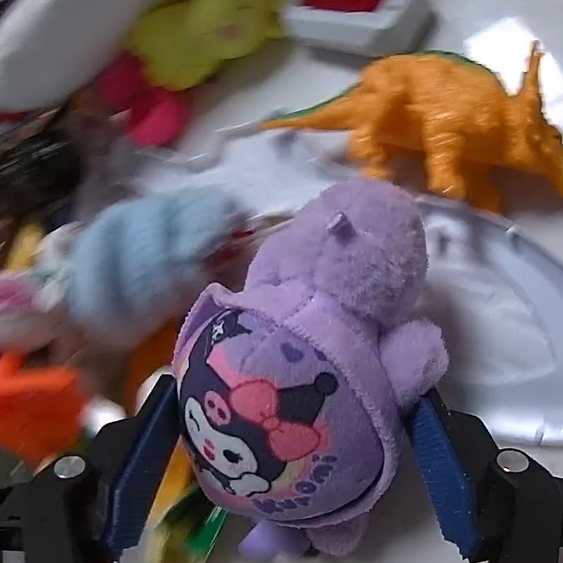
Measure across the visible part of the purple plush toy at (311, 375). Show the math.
True span ≈ 7.1 cm
Opposite edges: (178, 400), (446, 350)
Span in the image = √((446 - 178)² + (400 - 350)²) = 273 px
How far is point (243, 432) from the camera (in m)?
0.10
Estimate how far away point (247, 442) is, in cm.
9.9
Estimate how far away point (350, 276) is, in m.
0.11
